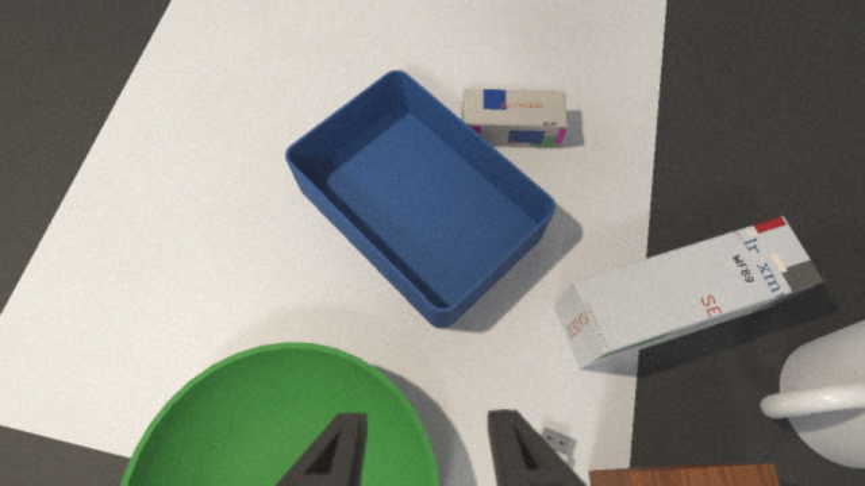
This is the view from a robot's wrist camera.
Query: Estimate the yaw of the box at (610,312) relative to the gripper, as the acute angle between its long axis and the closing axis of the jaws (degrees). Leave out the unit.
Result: 16
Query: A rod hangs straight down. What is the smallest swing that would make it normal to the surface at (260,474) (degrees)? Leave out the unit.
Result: 0
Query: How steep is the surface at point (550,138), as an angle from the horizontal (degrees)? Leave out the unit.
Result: 90
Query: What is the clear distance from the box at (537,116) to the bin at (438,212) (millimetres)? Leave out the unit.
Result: 5
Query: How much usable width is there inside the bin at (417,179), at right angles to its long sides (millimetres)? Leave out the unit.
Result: 85
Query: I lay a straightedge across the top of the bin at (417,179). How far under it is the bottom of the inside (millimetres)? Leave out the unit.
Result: 34
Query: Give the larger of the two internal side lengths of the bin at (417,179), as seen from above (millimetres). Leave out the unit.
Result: 125
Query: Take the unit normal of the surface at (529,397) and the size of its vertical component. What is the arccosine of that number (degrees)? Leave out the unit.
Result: 0
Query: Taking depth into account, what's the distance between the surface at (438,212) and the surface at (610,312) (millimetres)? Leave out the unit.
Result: 116
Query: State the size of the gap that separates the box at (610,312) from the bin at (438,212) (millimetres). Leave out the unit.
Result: 31
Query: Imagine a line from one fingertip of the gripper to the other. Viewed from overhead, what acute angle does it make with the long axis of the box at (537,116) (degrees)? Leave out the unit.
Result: 3
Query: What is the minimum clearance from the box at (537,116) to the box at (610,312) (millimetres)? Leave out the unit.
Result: 94
